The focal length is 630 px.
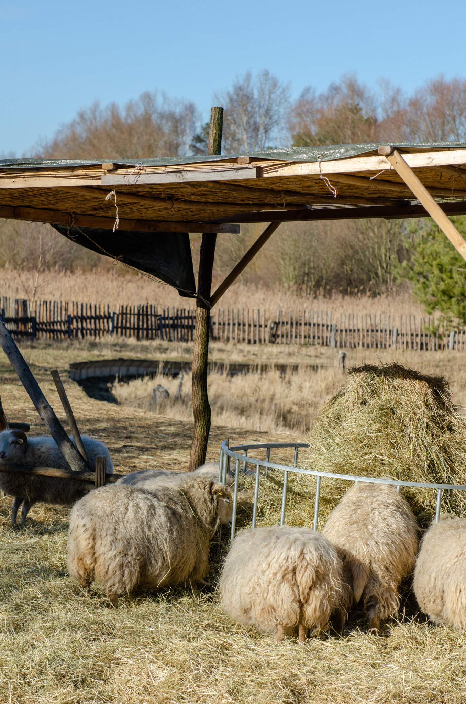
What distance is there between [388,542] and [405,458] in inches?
36.8

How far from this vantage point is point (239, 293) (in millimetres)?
32844

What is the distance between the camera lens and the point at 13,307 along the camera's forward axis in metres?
23.2

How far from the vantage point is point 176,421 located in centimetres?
1179

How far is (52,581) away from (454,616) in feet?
9.34

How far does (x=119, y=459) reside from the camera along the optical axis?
8125 millimetres

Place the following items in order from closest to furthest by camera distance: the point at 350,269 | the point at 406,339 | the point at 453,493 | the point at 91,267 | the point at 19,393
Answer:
the point at 453,493 → the point at 19,393 → the point at 406,339 → the point at 350,269 → the point at 91,267

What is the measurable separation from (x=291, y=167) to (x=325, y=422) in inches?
90.9

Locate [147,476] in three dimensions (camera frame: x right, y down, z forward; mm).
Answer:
(-749, 1089, 5547)

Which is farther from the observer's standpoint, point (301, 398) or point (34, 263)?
point (34, 263)

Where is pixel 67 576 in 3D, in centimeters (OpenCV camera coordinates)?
(-128, 174, 489)

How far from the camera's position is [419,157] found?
3535 millimetres

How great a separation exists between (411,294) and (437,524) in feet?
93.4

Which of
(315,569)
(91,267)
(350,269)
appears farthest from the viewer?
(91,267)

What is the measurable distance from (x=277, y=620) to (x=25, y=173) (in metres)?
3.38

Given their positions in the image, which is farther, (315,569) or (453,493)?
(453,493)

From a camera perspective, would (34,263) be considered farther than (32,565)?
Yes

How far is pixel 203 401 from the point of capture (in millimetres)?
6777

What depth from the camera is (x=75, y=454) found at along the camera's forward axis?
6094 millimetres

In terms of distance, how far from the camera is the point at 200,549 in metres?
4.73

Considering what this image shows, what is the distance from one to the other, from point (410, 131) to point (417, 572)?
34001 mm

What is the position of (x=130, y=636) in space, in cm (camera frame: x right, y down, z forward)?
(-64, 177, 394)

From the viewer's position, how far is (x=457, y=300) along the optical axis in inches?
731
